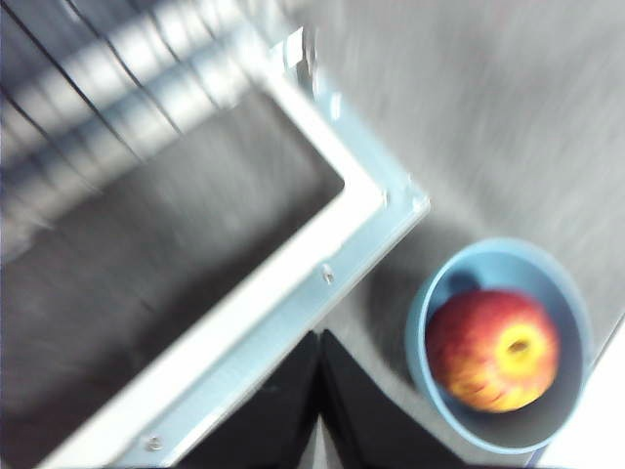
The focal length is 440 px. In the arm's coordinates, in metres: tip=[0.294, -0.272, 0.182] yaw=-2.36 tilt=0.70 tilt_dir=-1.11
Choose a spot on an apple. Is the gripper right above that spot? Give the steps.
Apple: pixel (491, 339)
Where the gripper would land: (265, 357)
Error right in the image ≈ 0.127 m
Error up in the image ≈ 0.010 m
Image right, in the arm's axes = (cos(yaw), sin(yaw)) = (cos(-2.36), sin(-2.36)) = (-0.710, -0.704)
Image up, in the arm's axes = (-sin(yaw), cos(yaw)) = (0.704, -0.710)
Move = error right · image right + error up · image up = 0.127 · (-0.710, -0.704) + 0.010 · (0.704, -0.710) = (-0.083, -0.097) m
Goal = tip + move = (0.294, -0.272) + (-0.083, -0.097) = (0.211, -0.369) m
Length of the move = √((-0.083)² + (-0.097)²) = 0.128 m
Lined up (within 0.02 m)? 0.128 ≥ 0.02, so no
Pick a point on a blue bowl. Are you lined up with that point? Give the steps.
Blue bowl: pixel (513, 264)
Where the gripper would land: (265, 357)
Error right in the image ≈ 0.160 m
Error up in the image ≈ 0.059 m
Image right, in the arm's axes = (cos(yaw), sin(yaw)) = (cos(-2.36), sin(-2.36)) = (-0.710, -0.704)
Image up, in the arm's axes = (-sin(yaw), cos(yaw)) = (0.704, -0.710)
Move = error right · image right + error up · image up = 0.160 · (-0.710, -0.704) + 0.059 · (0.704, -0.710) = (-0.072, -0.155) m
Goal = tip + move = (0.294, -0.272) + (-0.072, -0.155) = (0.222, -0.427) m
Length of the move = √((-0.072)² + (-0.155)²) = 0.171 m
Lined up (within 0.02 m)? 0.171 ≥ 0.02, so no
